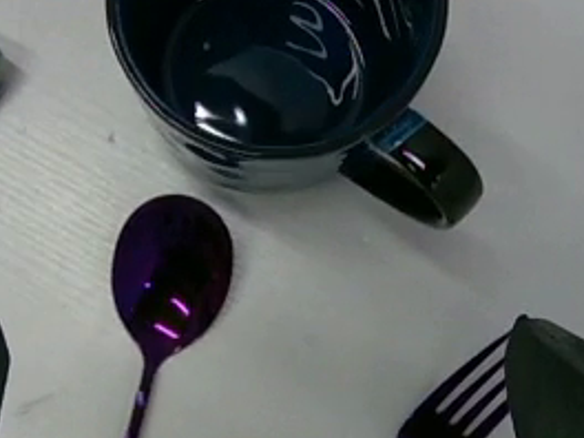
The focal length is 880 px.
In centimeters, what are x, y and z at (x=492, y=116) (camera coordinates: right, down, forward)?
(7.1, -3.6, 31.3)

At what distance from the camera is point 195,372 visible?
0.292 m

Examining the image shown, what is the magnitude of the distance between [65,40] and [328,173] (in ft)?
0.350

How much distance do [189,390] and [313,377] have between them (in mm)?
42

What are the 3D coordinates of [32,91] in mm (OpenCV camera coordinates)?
(-91, -44, 299)

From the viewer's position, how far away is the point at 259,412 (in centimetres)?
29.2

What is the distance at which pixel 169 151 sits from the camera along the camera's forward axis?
0.985 ft

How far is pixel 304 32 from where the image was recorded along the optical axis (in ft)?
0.992

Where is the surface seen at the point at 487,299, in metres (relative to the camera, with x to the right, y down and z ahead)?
(0.067, 0.028, 0.304)

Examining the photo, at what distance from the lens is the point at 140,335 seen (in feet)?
0.924

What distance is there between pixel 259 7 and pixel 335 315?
109mm

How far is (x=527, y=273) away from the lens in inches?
12.07

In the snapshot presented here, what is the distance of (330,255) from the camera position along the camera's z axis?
30.1 cm

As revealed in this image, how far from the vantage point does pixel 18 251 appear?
0.957 ft

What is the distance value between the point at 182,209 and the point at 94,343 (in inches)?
2.24

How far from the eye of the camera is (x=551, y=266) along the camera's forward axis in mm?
308

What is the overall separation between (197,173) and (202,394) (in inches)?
2.93

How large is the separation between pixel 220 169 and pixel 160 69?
0.172 ft
